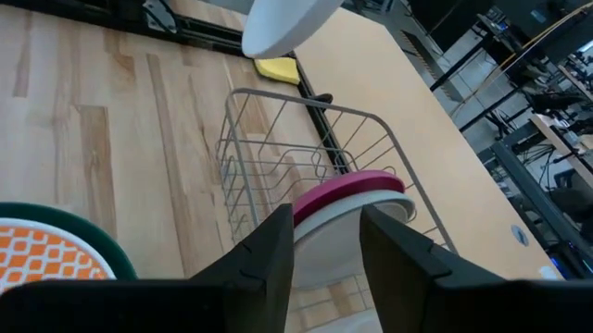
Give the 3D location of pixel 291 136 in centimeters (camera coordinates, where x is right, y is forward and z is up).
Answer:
(-2.0, 63.5, 6.8)

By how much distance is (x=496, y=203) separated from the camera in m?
1.002

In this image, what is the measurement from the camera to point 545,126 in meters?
1.976

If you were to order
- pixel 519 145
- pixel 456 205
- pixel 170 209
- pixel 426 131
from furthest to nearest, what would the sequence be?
pixel 519 145
pixel 426 131
pixel 456 205
pixel 170 209

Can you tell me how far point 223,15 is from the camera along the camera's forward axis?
2.470 ft

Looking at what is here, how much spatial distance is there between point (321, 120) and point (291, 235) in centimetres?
61.4

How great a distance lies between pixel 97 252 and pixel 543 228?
2.577 metres

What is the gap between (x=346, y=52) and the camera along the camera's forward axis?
105.4 centimetres

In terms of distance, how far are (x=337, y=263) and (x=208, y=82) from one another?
1.384 ft

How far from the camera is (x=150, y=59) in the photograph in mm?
555

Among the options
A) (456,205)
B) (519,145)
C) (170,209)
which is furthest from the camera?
(519,145)

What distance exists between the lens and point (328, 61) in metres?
0.940

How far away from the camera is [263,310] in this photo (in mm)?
57

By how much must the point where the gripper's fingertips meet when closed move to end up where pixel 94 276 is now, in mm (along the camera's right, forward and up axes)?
(-217, 189, -89)

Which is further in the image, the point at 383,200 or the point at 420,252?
the point at 383,200

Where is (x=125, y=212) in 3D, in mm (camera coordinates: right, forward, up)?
(-225, 383, -56)

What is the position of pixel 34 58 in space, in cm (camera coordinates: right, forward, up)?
(-39.4, 44.0, 16.3)

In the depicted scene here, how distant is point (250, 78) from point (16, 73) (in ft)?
1.284

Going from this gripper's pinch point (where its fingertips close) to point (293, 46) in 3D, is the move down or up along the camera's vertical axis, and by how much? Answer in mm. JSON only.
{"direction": "up", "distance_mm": 117}

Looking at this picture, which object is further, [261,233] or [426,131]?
[426,131]

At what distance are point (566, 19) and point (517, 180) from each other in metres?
1.088

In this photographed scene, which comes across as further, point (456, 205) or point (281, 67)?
point (456, 205)

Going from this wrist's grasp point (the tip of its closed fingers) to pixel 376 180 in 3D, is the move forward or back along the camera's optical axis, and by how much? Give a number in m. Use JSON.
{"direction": "forward", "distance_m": 0.255}

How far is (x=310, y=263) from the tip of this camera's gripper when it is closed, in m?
0.304

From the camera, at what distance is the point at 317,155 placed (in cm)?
63.9

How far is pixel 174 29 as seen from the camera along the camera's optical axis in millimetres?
600

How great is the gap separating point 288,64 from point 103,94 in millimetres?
417
